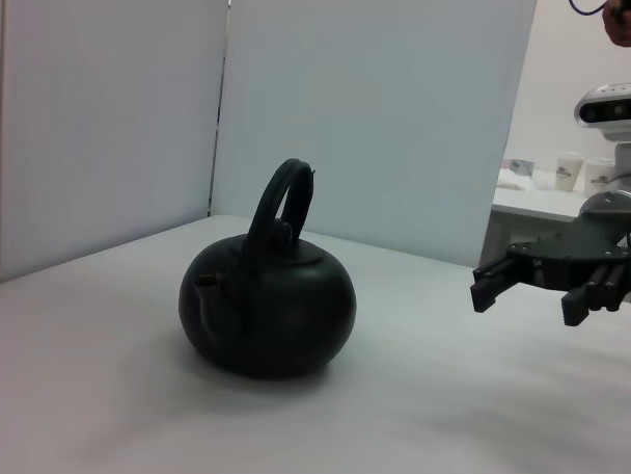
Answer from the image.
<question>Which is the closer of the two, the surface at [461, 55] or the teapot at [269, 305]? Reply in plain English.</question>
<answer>Out of the surface at [461, 55] and the teapot at [269, 305], closest to the camera is the teapot at [269, 305].</answer>
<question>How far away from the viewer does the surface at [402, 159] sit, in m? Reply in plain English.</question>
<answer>Looking through the camera, the surface at [402, 159] is about 0.851m away.</answer>
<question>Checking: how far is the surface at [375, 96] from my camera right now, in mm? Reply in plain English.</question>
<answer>Along the camera's viewing axis, the surface at [375, 96] is 840mm out.</answer>
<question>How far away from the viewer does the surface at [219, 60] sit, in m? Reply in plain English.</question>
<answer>From where the picture was taken, the surface at [219, 60] is about 0.874m away.</answer>
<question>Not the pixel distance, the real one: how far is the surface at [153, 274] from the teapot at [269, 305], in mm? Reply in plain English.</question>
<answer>The distance from the surface at [153, 274] to the teapot at [269, 305] is 264mm.</answer>
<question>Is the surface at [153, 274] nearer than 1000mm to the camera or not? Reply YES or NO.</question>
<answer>YES.</answer>
